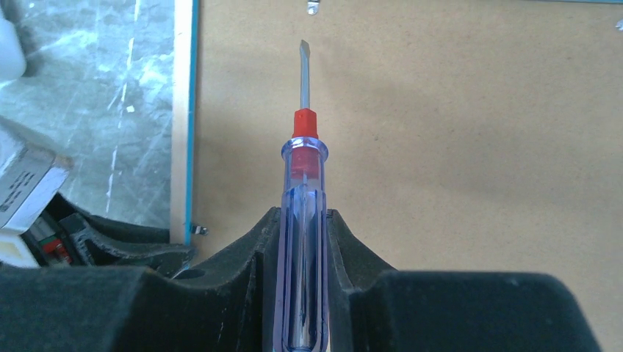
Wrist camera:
> How far off is the spot at pixel (563, 129) from whoever took this picture?
24.2 cm
> How far are the spot at pixel (246, 57) and the spot at pixel (574, 279) from each other?
32.6 cm
> What depth does the camera see the spot at pixel (246, 57) at?
26.5 cm
